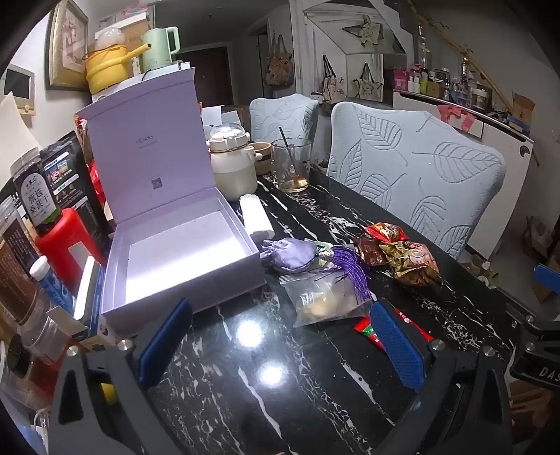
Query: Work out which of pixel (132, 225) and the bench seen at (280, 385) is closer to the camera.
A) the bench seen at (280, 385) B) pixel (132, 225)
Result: A
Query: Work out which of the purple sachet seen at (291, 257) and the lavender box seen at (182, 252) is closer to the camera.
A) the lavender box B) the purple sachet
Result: B
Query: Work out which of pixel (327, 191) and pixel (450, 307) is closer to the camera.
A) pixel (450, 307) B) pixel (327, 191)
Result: A
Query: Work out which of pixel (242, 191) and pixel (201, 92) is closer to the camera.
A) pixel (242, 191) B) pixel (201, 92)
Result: A
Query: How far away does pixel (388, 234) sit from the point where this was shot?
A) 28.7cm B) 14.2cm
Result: A
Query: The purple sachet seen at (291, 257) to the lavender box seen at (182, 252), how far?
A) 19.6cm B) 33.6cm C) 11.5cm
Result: A
